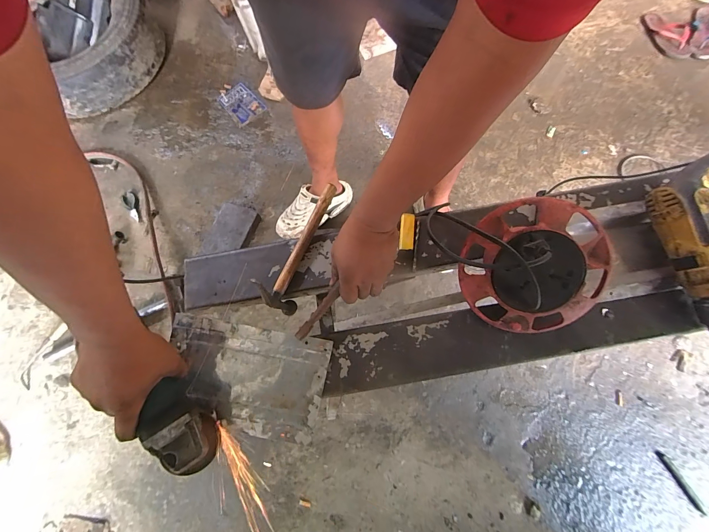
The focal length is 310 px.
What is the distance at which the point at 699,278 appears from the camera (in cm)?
46.2

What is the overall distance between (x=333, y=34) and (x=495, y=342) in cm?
59.9

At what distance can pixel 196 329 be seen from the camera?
496 mm

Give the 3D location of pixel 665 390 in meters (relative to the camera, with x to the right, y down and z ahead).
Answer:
(1.058, 0.423, 1.047)

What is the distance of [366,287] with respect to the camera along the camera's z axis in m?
0.474

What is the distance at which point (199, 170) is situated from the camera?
119.1 centimetres

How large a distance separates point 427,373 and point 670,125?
1313 millimetres

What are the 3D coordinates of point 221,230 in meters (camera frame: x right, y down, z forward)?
(-0.455, -0.121, 1.057)

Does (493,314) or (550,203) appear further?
(493,314)

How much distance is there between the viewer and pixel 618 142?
109.5 centimetres

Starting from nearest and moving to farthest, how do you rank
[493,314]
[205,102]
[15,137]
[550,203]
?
[15,137] → [550,203] → [493,314] → [205,102]

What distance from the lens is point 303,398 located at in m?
0.486

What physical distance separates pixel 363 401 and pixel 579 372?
2.303ft

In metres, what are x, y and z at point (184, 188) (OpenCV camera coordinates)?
(-0.650, -0.296, 1.176)

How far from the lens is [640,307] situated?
518 millimetres

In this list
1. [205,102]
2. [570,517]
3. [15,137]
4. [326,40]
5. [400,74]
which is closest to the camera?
[15,137]

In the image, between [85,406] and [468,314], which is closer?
[468,314]

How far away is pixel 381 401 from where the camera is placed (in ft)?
3.144

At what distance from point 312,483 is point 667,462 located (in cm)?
114.7

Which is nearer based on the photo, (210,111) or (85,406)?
(85,406)

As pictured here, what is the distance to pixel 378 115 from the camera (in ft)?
4.039

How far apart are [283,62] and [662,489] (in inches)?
63.75

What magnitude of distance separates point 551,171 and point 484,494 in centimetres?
108.3
